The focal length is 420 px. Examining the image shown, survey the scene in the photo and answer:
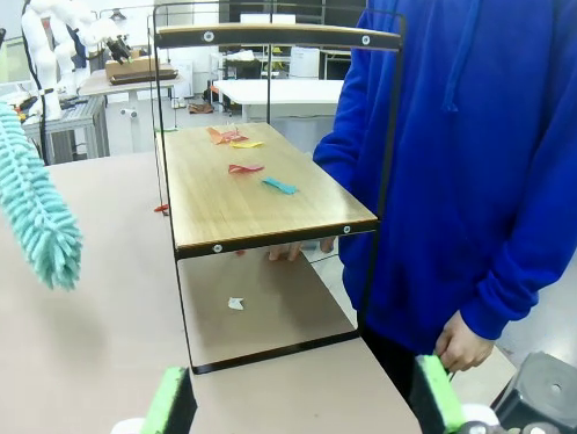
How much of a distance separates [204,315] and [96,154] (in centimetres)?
214.8

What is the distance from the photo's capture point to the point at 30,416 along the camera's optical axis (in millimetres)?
346

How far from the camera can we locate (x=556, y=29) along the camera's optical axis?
33.6 cm

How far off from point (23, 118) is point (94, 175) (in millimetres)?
1568

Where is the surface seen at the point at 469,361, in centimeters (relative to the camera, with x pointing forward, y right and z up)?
(46.8, 23.0, -17.8)

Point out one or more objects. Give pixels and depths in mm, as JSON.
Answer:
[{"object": "shelf", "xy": [286, 212], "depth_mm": 419}, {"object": "white scrap", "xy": [236, 302], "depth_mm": 543}, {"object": "blue hoodie", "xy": [495, 137], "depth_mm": 412}]

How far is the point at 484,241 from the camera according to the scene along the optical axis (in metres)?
0.47

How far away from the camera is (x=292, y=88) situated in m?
2.09

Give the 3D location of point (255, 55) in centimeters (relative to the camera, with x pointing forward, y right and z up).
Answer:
(559.3, -46.0, 229.3)

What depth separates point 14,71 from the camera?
8.410 feet

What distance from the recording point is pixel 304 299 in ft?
1.82

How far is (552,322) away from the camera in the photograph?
1717 millimetres

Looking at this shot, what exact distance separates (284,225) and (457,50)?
0.27m

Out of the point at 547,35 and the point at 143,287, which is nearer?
the point at 547,35

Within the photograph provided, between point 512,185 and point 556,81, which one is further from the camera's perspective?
point 512,185

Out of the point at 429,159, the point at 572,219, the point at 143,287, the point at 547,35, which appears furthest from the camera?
the point at 143,287

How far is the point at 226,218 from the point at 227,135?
0.29 meters

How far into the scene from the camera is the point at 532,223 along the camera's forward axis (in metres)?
0.40
